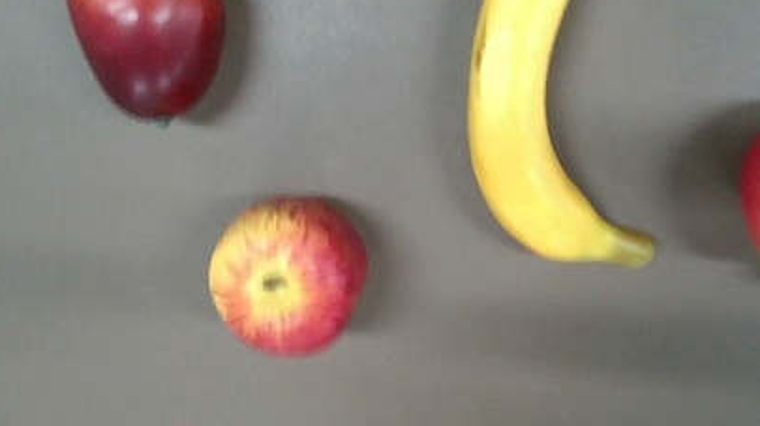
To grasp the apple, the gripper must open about 7.2 cm.
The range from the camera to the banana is 31.3 cm.
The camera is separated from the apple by 32.3 cm.
